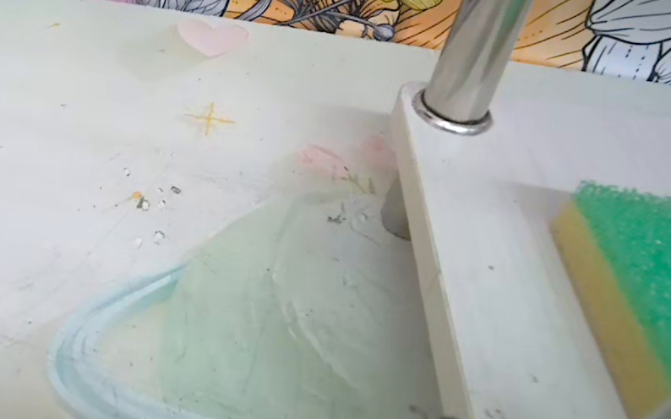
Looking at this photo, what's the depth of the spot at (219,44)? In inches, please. about 15.5 in
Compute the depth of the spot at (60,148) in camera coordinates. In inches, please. about 11.2 in
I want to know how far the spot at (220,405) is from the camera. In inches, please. about 8.6 in
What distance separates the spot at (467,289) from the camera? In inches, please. about 7.8 in
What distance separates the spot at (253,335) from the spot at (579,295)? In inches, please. about 4.4 in
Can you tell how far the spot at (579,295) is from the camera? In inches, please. about 8.2 in
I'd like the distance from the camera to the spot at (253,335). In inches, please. about 9.6 in
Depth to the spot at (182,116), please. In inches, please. about 12.9 in
